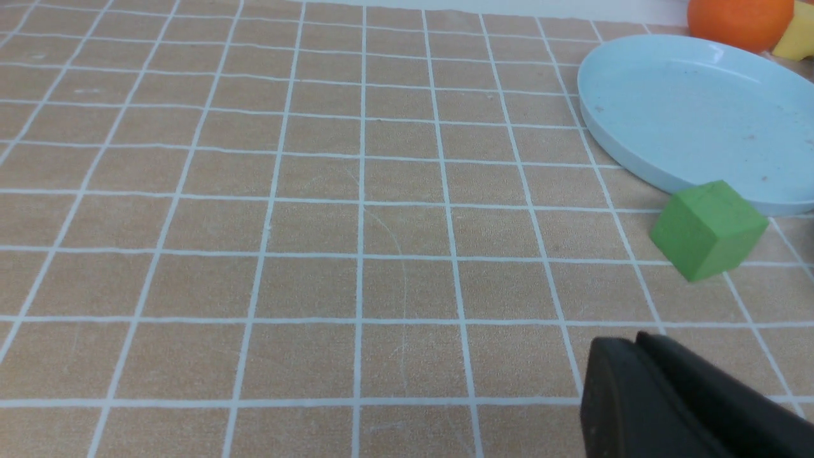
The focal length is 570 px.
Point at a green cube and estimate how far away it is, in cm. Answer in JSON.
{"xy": [706, 229], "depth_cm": 26.6}
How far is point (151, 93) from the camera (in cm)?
35.7
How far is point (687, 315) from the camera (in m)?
0.269
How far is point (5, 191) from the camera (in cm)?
28.4
